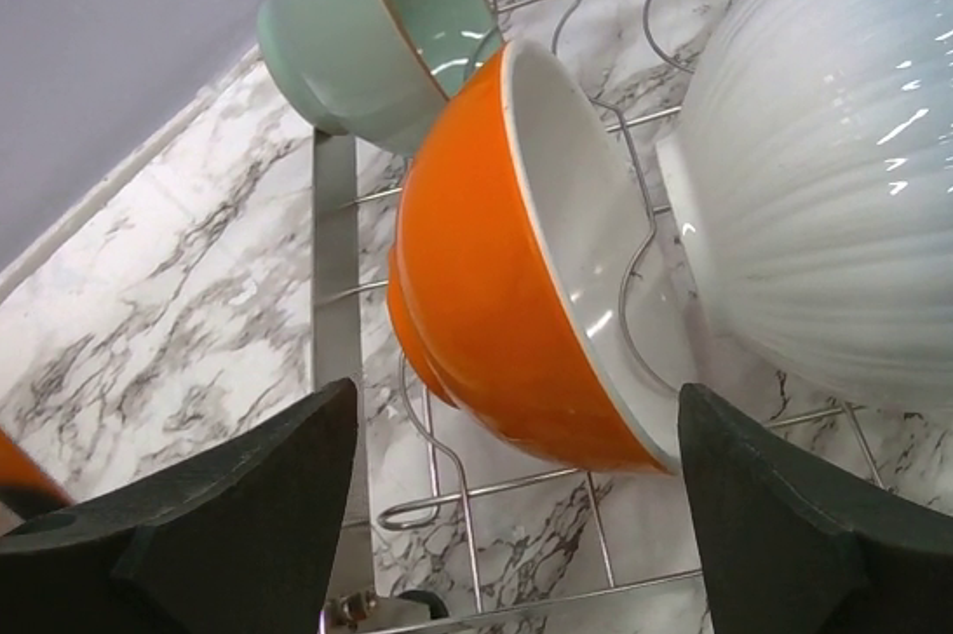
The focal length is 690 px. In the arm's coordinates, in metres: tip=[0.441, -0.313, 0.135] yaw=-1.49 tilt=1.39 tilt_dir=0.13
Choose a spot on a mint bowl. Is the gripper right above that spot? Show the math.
Mint bowl: pixel (359, 9)
Where the gripper would land: (516, 399)
Gap right in the image: about -0.043 m
Gap up in the image: about 0.117 m
Image right, in the arm's axes = (cos(yaw), sin(yaw)) = (cos(-1.49), sin(-1.49)) = (0.081, -0.997)
Image up, in the arm's axes = (-sin(yaw), cos(yaw)) = (0.997, 0.081)
Move = gap right * image right + gap up * image up = -0.043 * (0.081, -0.997) + 0.117 * (0.997, 0.081) = (0.113, 0.052) m
Target = tip + move = (0.441, -0.313) + (0.113, 0.052) = (0.554, -0.261) m
Distance to move = sqrt(0.113^2 + 0.052^2) = 0.124 m
Lined up (within 0.02 m)? 0.124 >= 0.02, so no
